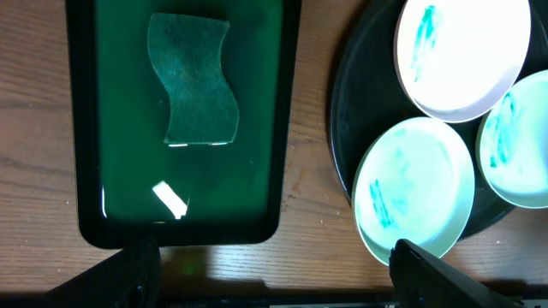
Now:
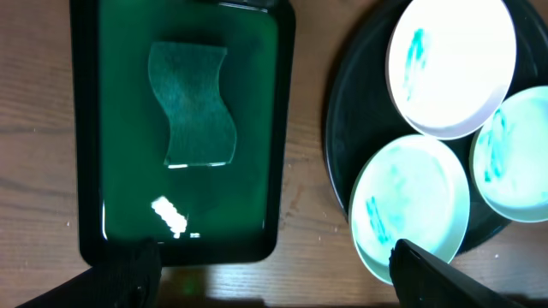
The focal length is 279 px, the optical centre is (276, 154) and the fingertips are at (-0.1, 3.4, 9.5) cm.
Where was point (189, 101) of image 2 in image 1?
[189, 77]
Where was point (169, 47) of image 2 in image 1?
[169, 19]
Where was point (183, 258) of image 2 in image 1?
[184, 241]
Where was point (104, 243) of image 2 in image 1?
[105, 222]
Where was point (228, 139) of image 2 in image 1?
[230, 117]
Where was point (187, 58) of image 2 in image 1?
[188, 31]
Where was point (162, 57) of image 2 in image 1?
[161, 30]
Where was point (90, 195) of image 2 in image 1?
[88, 173]
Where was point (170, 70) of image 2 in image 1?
[170, 44]
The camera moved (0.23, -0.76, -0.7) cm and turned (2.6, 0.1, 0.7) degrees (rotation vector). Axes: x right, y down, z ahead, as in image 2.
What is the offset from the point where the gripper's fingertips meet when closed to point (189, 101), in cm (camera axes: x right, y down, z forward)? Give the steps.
Same point in image 1: (189, 77)
Lens distortion: small
Without the rotation = (189, 77) rotated by (-2.6, -0.1, -0.7) degrees = (189, 91)
Shift in y = 91 − 101 = -10 px
Pixels from centre = 91 − 154 = -63 px
Depth = (focal length × move down − pixels from centre × move ahead) / shift = (279 × (-0.76) − (-63) × (-0.7)) / (-10) = (-212.04 − 44.1) / (-10) = -256.14 / (-10) = 25.6 cm
Right of the camera = (x − centre x) × depth / focal length = (189 − 276) × 25.6 / 279 = -8.0 cm
Down from the camera = (y − centre y) × depth / focal length = (101 − 154) × 25.6 / 279 = -4.9 cm
From the fingertips = (right, down, depth) − fingertips = (-8.0, -4.9, 25.6) − (-0.1, 3.4, 9.5) = (-7.9, -8.3, 16.1) cm
Would closing now pinch that exact spot? no
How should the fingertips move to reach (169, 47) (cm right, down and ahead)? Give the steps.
Same point in image 1: (169, 19)
Lens distortion: small
Without the rotation = (169, 19) rotated by (-2.6, -0.1, -0.7) degrees = (169, 35)
Shift in y = 35 − 47 = -12 px
Pixels from centre = 35 − 154 = -119 px
Depth = (focal length × move down − pixels from centre × move ahead) / shift = (279 × (-0.76) − (-119) × (-0.7)) / (-12) = (-212.04 − 83.3) / (-12) = -295.34 / (-12) = 24.6 cm
Right of the camera = (x − centre x) × depth / focal length = (169 − 276) × 24.6 / 279 = -9.4 cm
Down from the camera = (y − centre y) × depth / focal length = (47 − 154) × 24.6 / 279 = -9.4 cm
From the fingertips = (right, down, depth) − fingertips = (-9.4, -9.4, 24.6) − (-0.1, 3.4, 9.5) = (-9.3, -12.8, 15.1) cm
Would closing now pinch that exact spot? no
